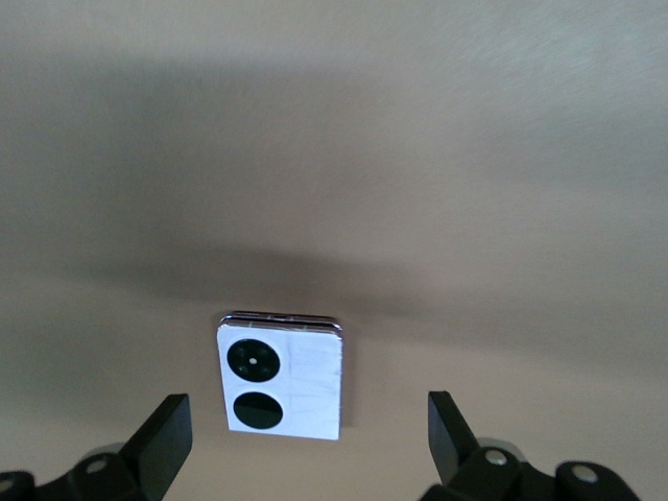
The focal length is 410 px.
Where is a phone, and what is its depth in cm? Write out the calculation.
Position in the image: (282, 360)
Edges: (221, 370), (341, 379)
Size in the image = sqrt((341 - 221)**2 + (379 - 370)**2) = 120 px
Physical size ~ 7.1 cm
Depth = focal length * physical size / size in the image = 410 * 7.1 / 120 = 24.3 cm
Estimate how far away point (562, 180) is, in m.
0.193
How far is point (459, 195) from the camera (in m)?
0.201
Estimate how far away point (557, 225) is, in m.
0.202
